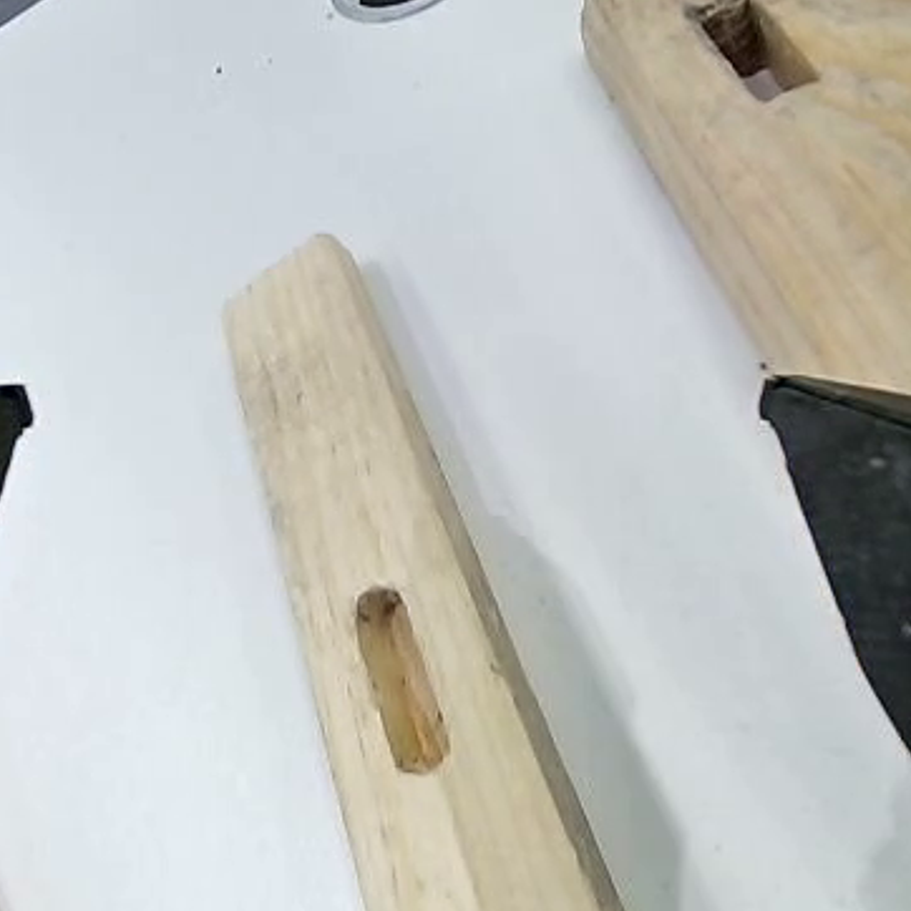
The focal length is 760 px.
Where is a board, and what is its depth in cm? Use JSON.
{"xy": [479, 864], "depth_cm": 12.5}
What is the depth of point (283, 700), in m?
0.168
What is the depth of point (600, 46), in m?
0.223
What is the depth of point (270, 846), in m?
0.153
